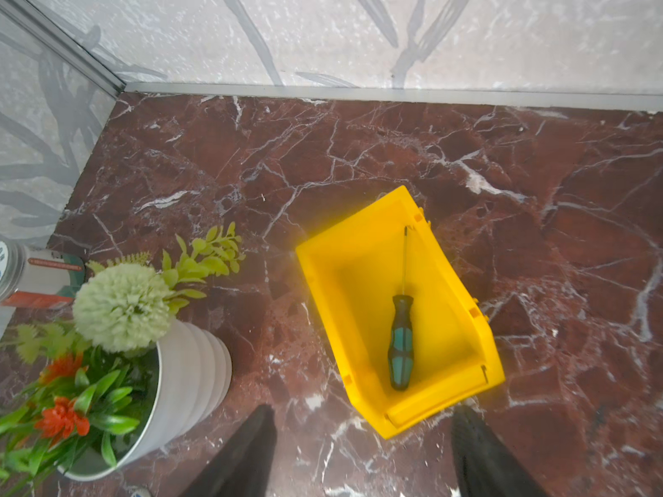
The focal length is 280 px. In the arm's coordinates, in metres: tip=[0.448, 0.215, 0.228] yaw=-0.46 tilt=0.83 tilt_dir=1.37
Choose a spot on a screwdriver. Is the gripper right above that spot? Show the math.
Screwdriver: at (399, 355)
Spot straight below the gripper: (417, 378)
Error right in the picture ~ -0.014 m
Error up in the picture ~ 0.020 m
Picture right, in the arm's axes = (cos(yaw), sin(yaw)) = (cos(-0.46), sin(-0.46)) = (0.896, -0.444)
Picture up, in the arm's axes = (-sin(yaw), cos(yaw)) = (0.444, 0.896)
Move = error right * picture right + error up * picture up = -0.014 * (0.896, -0.444) + 0.020 * (0.444, 0.896) = (-0.004, 0.024) m
New position = tip + move = (0.448, 0.215) + (-0.004, 0.024) = (0.444, 0.239) m
Length of the move = sqrt((-0.004)**2 + 0.024**2) = 0.024 m
Lined up (within 0.02 m)? 0.024 >= 0.02, so no
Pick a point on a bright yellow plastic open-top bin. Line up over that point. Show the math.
Bright yellow plastic open-top bin: at (351, 260)
Spot straight below the gripper: (417, 378)
Error right in the picture ~ -0.072 m
Error up in the picture ~ 0.120 m
Picture right, in the arm's axes = (cos(yaw), sin(yaw)) = (cos(-0.46), sin(-0.46)) = (0.896, -0.444)
Picture up, in the arm's axes = (-sin(yaw), cos(yaw)) = (0.444, 0.896)
Move = error right * picture right + error up * picture up = -0.072 * (0.896, -0.444) + 0.120 * (0.444, 0.896) = (-0.011, 0.139) m
New position = tip + move = (0.448, 0.215) + (-0.011, 0.139) = (0.437, 0.354) m
Length of the move = sqrt((-0.011)**2 + 0.139**2) = 0.139 m
Lined up already (within 0.02 m)? 0.139 >= 0.02, so no
